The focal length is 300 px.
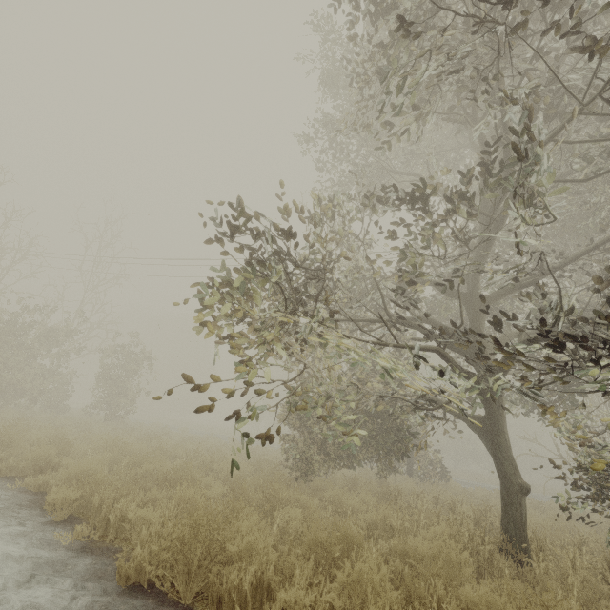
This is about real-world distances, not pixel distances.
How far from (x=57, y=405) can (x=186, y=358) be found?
31.1 meters

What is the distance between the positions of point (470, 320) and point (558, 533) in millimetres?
4912

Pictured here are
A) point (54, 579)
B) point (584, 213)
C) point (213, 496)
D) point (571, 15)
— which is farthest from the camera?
point (584, 213)

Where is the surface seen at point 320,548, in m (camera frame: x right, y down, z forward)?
(0.20, 3.08, 3.85)

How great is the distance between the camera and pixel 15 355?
14742 millimetres

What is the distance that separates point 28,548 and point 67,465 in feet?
10.6

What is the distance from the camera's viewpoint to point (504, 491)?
565 cm

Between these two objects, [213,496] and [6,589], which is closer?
[6,589]

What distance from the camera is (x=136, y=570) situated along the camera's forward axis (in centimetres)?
338

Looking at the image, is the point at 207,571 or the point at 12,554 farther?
the point at 12,554

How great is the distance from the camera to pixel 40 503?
17.0ft

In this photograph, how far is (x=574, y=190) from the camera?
7.92 meters

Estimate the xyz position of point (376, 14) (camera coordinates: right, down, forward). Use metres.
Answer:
(1.19, -4.79, 5.03)

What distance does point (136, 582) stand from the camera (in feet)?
11.0

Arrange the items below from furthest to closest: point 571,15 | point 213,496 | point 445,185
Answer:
point 445,185, point 213,496, point 571,15

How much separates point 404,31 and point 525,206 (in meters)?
2.20

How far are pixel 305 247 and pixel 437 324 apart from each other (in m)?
3.96

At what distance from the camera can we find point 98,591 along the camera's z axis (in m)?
3.17

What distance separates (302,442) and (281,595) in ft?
20.6

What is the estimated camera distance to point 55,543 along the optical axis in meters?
3.97

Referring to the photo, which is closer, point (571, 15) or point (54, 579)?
point (571, 15)

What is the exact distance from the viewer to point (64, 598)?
3.02 metres
